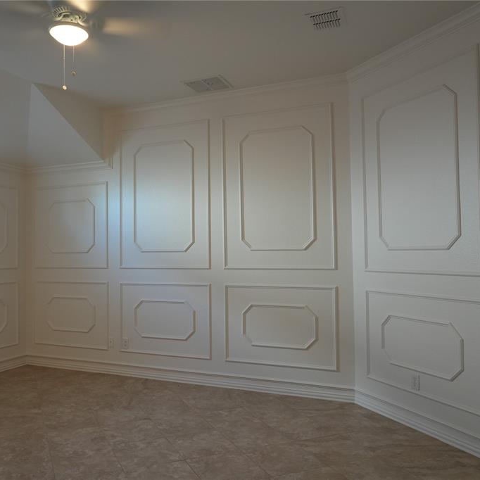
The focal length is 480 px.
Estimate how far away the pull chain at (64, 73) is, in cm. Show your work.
Opposite edges: (64, 45), (64, 90)
Physical size ≈ 27.5 cm
Size in pixels = 90 - 45 = 45 px
Distance = focal length * physical size / size in pixels = 480 * 27.5 / 45 = 293.3 cm
